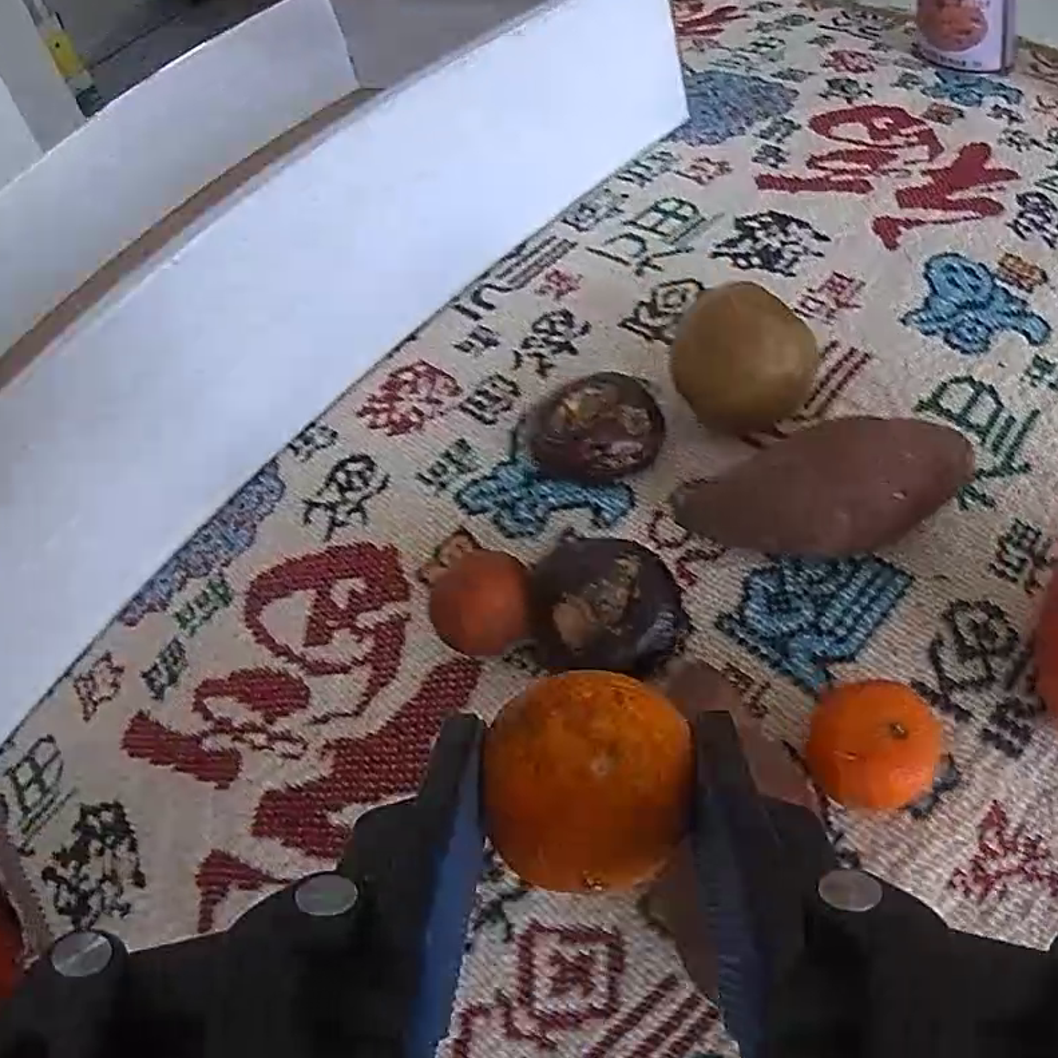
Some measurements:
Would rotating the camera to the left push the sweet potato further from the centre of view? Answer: yes
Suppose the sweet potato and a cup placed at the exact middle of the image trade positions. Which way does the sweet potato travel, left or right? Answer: left
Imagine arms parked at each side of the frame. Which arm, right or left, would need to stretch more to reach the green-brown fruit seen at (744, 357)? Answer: left
